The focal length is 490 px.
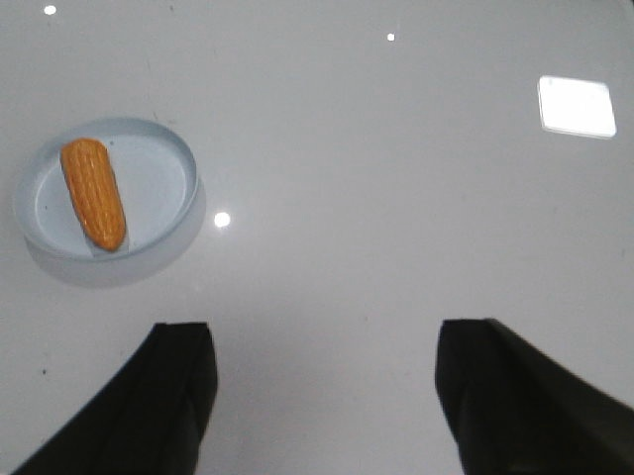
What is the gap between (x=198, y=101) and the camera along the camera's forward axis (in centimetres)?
59.4

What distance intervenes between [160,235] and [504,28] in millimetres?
545

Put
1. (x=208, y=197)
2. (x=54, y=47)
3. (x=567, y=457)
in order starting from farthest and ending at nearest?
1. (x=54, y=47)
2. (x=208, y=197)
3. (x=567, y=457)

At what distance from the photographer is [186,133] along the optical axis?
0.57 metres

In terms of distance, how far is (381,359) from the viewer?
17.56 inches

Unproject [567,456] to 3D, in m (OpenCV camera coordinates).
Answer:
(0.037, 0.034, 0.071)

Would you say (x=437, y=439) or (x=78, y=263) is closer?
(x=437, y=439)

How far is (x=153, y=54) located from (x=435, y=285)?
0.45 meters

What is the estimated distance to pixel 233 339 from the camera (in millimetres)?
450

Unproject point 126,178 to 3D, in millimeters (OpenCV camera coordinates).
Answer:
(-204, -52, 533)

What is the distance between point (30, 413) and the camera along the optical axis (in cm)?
41.2

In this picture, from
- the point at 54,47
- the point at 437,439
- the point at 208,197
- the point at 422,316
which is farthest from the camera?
the point at 54,47

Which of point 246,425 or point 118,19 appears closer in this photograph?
point 246,425

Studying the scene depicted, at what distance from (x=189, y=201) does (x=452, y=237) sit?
27.7 cm

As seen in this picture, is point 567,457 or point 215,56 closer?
point 567,457

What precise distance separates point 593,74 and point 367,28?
305 millimetres

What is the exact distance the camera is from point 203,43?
64.6cm

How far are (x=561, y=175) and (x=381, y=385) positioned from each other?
32.3 centimetres

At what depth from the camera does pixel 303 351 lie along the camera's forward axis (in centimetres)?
44.6

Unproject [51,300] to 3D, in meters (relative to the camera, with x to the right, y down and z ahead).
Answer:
(-0.247, 0.070, 0.462)

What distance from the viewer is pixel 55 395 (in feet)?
1.38

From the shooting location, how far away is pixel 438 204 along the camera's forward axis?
20.99 inches

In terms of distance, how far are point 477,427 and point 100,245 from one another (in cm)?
45.1
